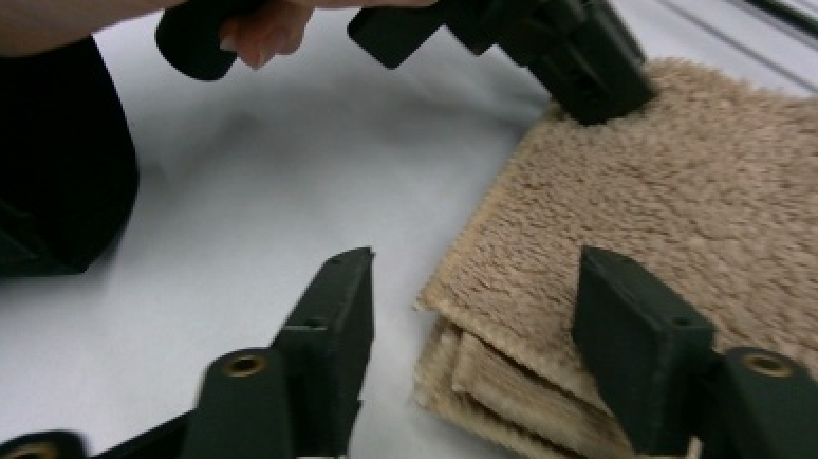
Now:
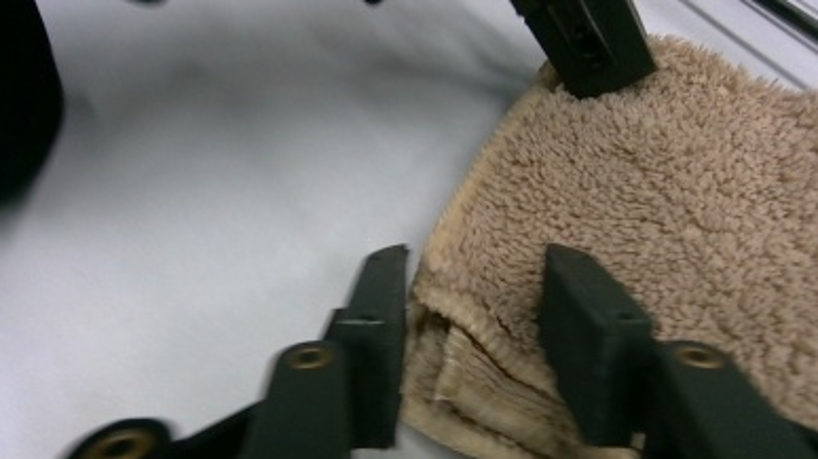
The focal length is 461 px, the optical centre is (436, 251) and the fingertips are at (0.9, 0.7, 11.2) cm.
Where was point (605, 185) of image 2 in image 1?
[613, 199]
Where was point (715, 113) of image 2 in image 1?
[717, 126]
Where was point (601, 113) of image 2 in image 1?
[607, 135]
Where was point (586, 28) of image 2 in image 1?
[580, 71]
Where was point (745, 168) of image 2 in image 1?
[747, 177]
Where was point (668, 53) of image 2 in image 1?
[670, 74]
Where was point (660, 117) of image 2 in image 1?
[663, 134]
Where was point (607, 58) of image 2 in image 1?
[603, 93]
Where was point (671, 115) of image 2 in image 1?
[673, 131]
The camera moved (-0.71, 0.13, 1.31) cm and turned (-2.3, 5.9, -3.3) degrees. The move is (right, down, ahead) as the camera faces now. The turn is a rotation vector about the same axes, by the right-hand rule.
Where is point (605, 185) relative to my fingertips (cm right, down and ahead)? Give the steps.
Same point in image 1: (613, 199)
Lens distortion: small
With the camera's turn undone = (613, 199) rotated by (2.3, -5.9, 3.3) degrees = (564, 191)
Shift in x = 564 - 605 = -41 px
Pixels from centre = 564 - 436 = 128 px
Depth = (focal length × move right - pixels from centre × move ahead) / shift = (461 × (-0.71) - 128 × 1.31) / (-41) = (-327.31 - 167.68) / (-41) = -494.99 / (-41) = 12.1 cm
Right of the camera = (x - centre x) × depth / focal length = (605 - 436) × 12.1 / 461 = 4.4 cm
Down from the camera = (y - centre y) × depth / focal length = (185 - 251) × 12.1 / 461 = -1.7 cm
From the fingertips = (right, down, depth) - fingertips = (4.4, -1.7, 12.1) - (0.9, 0.7, 11.2) = (3.5, -2.4, 0.9) cm
If I closed now, would that point be between the fingertips? no
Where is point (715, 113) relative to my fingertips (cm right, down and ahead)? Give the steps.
Same point in image 1: (717, 126)
Lens distortion: small
With the camera's turn undone = (717, 126) rotated by (2.3, -5.9, 3.3) degrees = (665, 128)
Shift in x = 665 - 715 = -50 px
Pixels from centre = 665 - 436 = 229 px
Depth = (focal length × move right - pixels from centre × move ahead) / shift = (461 × (-0.71) - 229 × 1.31) / (-50) = (-327.31 - 299.99) / (-50) = -627.3 / (-50) = 12.5 cm
Right of the camera = (x - centre x) × depth / focal length = (715 - 436) × 12.5 / 461 = 7.6 cm
Down from the camera = (y - centre y) × depth / focal length = (113 - 251) × 12.5 / 461 = -3.7 cm
From the fingertips = (right, down, depth) - fingertips = (7.6, -3.7, 12.5) - (0.9, 0.7, 11.2) = (6.7, -4.4, 1.3) cm
If I closed now, would that point be between the fingertips? no
